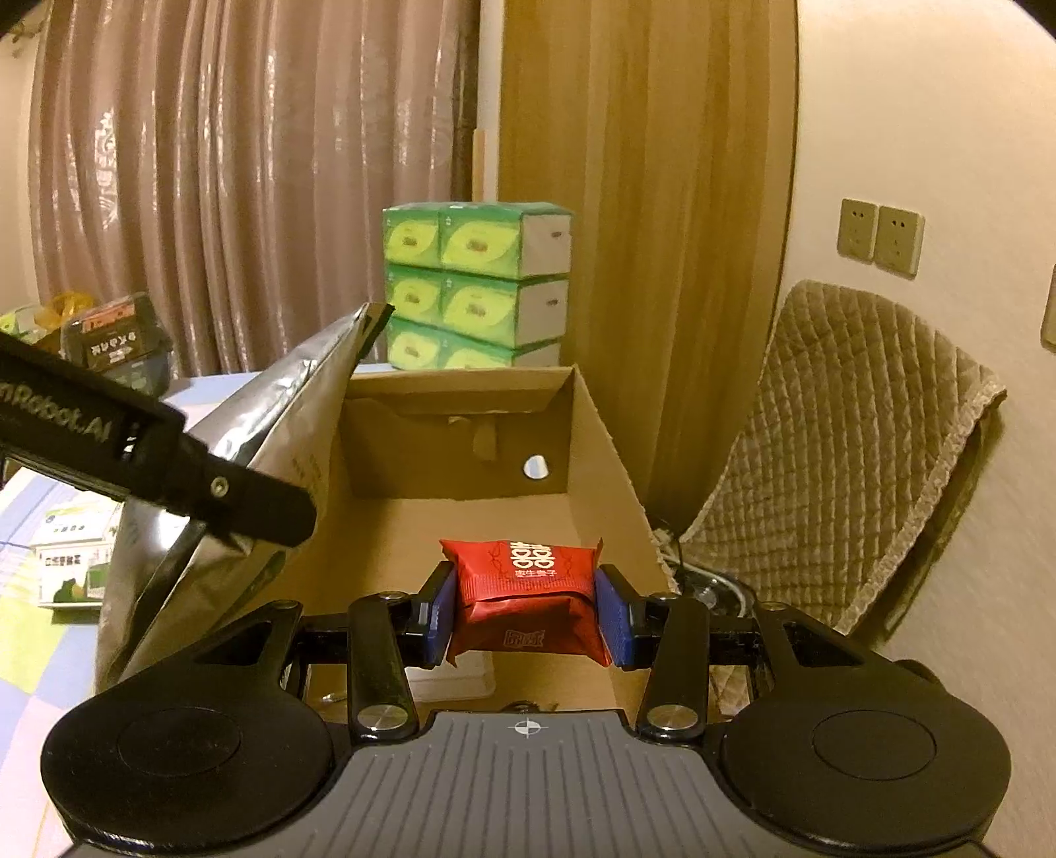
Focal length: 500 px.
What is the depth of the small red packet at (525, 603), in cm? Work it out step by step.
Real span ≈ 3.0 cm
Edges: (525, 652), (526, 543)
Apparent span = √((526 - 525)² + (652 - 543)²) = 109 px
Distance from the camera = focal length × real span / apparent span = 500 × 3.0 / 109 = 13.8 cm
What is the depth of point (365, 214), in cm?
133.2
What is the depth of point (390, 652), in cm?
7.3
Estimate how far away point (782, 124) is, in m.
0.606
